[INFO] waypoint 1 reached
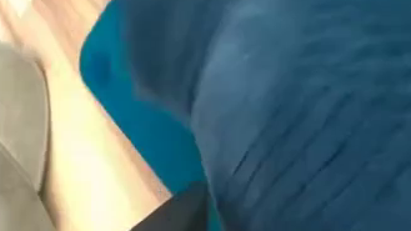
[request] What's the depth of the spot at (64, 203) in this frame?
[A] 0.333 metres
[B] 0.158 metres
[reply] A
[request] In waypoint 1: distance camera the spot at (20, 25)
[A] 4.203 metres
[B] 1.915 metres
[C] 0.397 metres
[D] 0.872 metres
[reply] C
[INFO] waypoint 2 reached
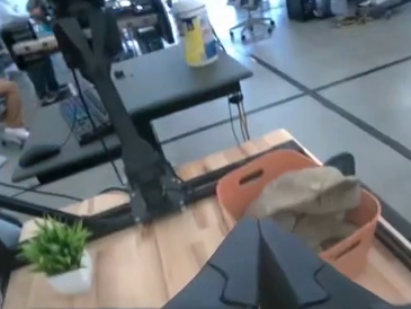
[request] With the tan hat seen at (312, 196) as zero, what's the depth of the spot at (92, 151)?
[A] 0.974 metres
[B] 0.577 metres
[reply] B
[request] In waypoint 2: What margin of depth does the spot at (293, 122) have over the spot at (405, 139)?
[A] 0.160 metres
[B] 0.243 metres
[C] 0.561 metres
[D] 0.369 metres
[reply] C
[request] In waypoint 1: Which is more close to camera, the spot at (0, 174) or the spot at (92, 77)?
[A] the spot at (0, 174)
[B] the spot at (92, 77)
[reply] B
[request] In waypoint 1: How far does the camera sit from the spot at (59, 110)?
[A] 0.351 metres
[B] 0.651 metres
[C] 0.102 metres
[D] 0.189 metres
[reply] A
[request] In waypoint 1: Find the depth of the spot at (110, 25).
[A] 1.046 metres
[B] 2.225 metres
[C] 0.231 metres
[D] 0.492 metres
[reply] C
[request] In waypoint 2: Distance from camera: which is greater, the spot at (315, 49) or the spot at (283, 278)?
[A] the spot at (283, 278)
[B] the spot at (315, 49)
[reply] B
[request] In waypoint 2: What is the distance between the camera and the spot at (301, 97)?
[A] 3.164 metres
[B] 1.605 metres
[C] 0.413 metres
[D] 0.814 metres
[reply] A
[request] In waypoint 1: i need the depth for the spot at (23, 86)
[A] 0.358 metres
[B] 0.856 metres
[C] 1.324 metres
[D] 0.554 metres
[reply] A
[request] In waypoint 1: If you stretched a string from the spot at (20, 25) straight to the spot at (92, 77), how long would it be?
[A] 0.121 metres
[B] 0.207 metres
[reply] B
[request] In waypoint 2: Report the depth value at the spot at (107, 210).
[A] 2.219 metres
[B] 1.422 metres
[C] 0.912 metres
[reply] C
